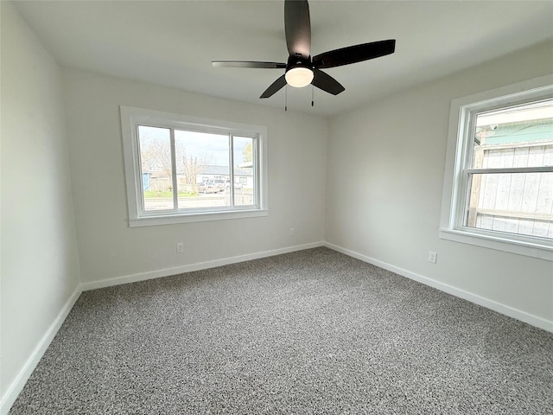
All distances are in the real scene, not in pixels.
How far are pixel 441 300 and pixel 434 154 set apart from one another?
5.25 feet

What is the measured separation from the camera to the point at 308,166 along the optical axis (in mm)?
3969

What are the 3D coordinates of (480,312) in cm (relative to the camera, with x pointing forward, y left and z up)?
(219, -195, -100)

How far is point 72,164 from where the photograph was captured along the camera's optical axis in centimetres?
240

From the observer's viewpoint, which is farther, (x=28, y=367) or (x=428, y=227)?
(x=428, y=227)

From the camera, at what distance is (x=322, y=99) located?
3154 millimetres

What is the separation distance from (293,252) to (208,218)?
1570 millimetres

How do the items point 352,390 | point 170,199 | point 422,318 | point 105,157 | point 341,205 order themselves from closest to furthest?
point 352,390
point 422,318
point 105,157
point 170,199
point 341,205

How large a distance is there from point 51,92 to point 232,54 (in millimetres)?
1658

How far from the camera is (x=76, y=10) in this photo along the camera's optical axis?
5.08ft

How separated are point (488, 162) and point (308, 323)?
2.41 metres

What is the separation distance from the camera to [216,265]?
331 centimetres

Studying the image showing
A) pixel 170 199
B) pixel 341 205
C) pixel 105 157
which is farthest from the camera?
pixel 341 205

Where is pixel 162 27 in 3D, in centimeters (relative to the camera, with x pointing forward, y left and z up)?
(171, 85, 134)

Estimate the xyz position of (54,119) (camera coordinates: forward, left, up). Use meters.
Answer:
(2.07, 2.01, 0.79)

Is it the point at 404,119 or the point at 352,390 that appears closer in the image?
the point at 352,390

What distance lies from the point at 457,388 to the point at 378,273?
5.65ft

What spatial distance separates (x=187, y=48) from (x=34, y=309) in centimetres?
231

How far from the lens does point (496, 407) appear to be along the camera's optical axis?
4.19ft

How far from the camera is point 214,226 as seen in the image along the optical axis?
327cm

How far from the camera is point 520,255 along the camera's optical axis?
207 cm

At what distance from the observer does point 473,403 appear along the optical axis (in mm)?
1303

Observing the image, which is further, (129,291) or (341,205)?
(341,205)
